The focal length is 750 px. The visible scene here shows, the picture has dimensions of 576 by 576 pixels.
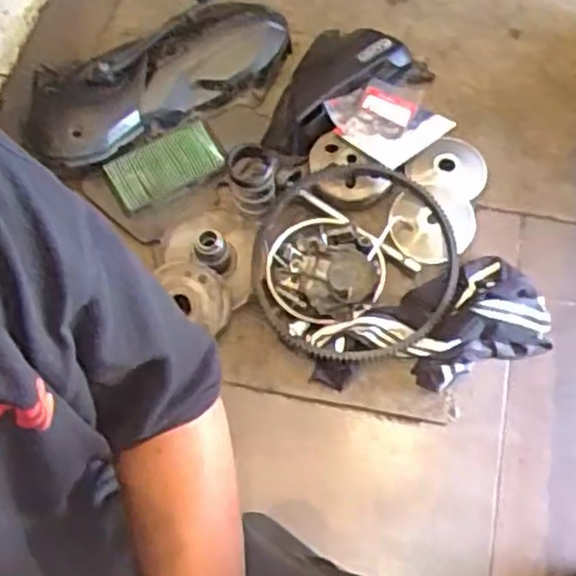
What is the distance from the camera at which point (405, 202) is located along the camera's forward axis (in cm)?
105.9

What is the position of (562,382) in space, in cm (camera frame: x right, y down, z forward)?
(35.5, 12.2, 96.1)

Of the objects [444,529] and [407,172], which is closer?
[444,529]

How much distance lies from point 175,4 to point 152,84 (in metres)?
0.296

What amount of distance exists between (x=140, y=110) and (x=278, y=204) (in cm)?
27.4

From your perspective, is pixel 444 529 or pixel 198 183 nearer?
pixel 444 529

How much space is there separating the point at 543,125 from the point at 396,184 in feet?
0.958

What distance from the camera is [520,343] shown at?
38.28 inches

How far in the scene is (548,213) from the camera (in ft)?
3.561

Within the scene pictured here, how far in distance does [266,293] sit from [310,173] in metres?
0.203

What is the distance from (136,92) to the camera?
1167 millimetres

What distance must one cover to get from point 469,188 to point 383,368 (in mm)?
311

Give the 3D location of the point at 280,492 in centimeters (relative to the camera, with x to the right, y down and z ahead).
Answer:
(-0.8, 24.4, 90.5)

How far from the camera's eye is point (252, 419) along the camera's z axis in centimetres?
95.1

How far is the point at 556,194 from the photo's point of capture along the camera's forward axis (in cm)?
110.2

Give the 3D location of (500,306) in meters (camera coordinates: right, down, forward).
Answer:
(0.277, 0.024, 0.969)

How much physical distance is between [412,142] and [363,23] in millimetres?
343

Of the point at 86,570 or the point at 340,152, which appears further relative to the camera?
the point at 340,152

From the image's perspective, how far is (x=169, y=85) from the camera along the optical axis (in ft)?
3.799

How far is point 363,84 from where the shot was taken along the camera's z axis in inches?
45.60

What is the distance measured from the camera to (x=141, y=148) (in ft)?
3.748

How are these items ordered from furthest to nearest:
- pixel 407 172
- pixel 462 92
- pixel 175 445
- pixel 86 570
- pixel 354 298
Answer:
pixel 462 92 > pixel 407 172 > pixel 354 298 > pixel 86 570 > pixel 175 445

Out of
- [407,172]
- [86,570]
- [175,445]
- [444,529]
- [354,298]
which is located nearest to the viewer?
[175,445]
